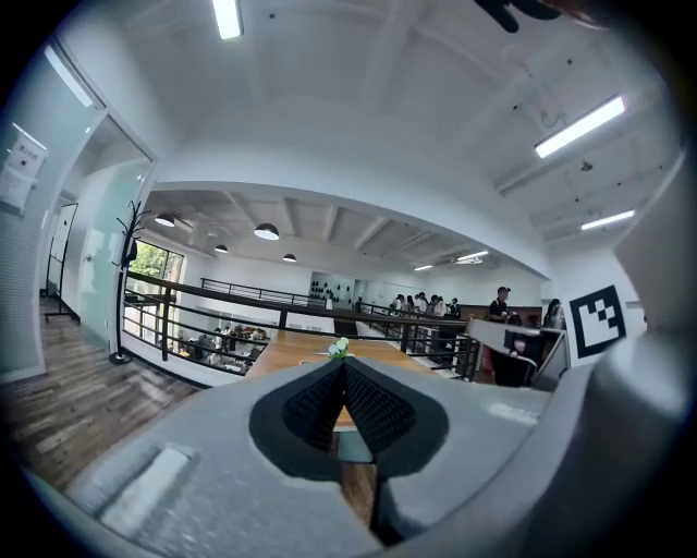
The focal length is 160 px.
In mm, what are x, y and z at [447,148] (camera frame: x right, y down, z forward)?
(1752, -2272, 2187)

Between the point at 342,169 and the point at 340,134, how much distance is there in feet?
2.13

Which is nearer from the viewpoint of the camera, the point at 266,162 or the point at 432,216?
the point at 266,162

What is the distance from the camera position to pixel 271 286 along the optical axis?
7.18 metres

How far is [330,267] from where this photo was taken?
7777mm

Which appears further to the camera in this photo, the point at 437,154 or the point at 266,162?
the point at 437,154

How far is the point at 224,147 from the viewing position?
1503mm

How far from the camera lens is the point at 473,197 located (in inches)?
85.44

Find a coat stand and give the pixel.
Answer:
(123,271)

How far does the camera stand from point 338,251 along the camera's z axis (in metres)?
7.87

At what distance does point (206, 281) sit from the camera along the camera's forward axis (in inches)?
255.30

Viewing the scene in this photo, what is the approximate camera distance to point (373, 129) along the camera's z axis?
192.9 cm

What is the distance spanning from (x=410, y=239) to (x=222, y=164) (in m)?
5.84

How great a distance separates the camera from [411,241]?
19.300 ft

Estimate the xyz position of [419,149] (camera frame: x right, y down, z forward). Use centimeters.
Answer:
(112.2, -198.5, 204.8)

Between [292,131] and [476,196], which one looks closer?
[292,131]

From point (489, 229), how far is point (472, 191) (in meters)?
0.70

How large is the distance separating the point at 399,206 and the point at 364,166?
67.7 centimetres
